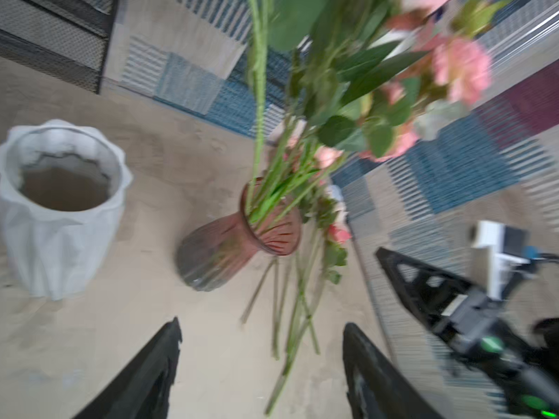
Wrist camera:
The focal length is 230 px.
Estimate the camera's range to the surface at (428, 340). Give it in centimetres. ~70.4 centimetres.
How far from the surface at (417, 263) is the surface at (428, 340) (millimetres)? ~575 millimetres.
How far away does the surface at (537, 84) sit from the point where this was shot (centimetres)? ~59.7 centimetres.
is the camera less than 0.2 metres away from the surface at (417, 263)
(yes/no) No.
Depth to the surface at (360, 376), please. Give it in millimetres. ~90 millimetres.
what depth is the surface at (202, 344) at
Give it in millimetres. ~382 millimetres.
